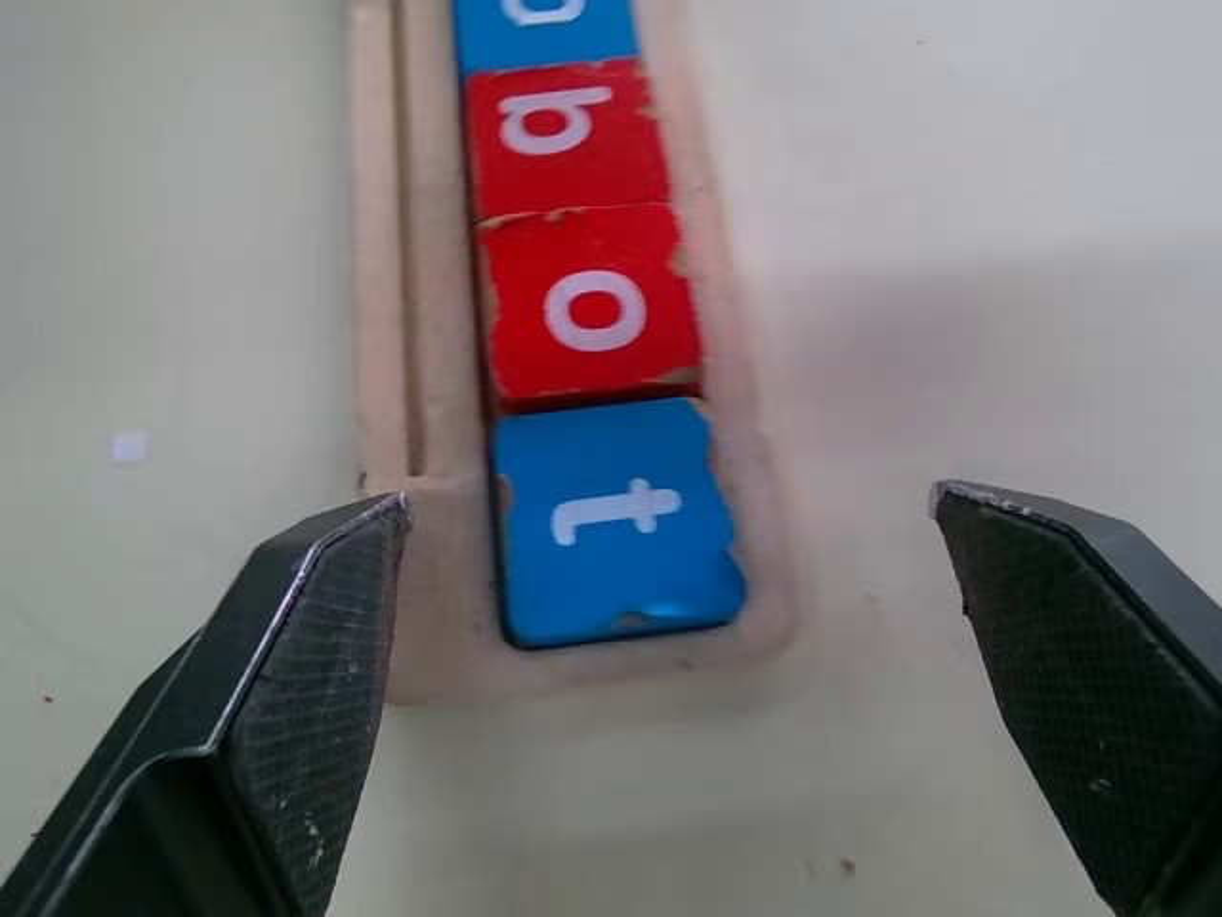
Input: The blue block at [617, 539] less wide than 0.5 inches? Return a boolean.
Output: False
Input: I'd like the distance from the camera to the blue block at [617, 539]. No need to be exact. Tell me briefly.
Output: 4 inches from the camera.
